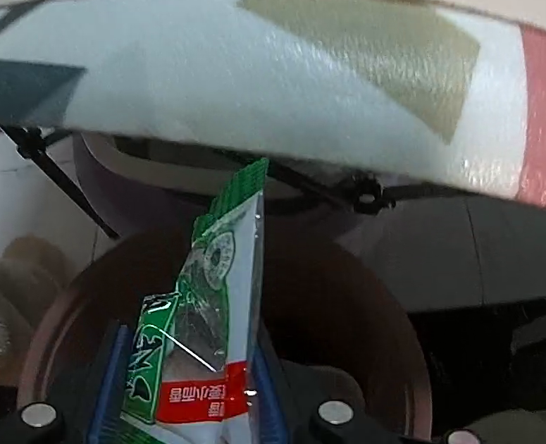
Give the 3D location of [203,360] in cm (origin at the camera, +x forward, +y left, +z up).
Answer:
(10.0, 1.6, -3.4)

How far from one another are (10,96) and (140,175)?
0.320m

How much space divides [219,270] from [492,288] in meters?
0.604

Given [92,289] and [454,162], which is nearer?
[454,162]

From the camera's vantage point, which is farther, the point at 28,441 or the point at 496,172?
the point at 496,172

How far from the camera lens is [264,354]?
9.7 centimetres

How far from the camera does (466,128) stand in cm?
12.1

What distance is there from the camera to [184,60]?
0.460ft

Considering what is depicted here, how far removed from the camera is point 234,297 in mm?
103

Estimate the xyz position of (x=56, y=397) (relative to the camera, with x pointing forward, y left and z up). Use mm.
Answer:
(80, 46, -39)

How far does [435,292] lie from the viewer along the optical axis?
600 mm

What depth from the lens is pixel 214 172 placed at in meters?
0.456

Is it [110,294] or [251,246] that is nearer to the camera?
[251,246]

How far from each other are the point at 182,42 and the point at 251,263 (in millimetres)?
87

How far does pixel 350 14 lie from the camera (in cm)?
13.6

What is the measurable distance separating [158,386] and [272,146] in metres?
0.078

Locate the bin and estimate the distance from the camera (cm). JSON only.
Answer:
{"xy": [396, 375], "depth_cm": 25.1}

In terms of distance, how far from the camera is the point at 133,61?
14.4 centimetres
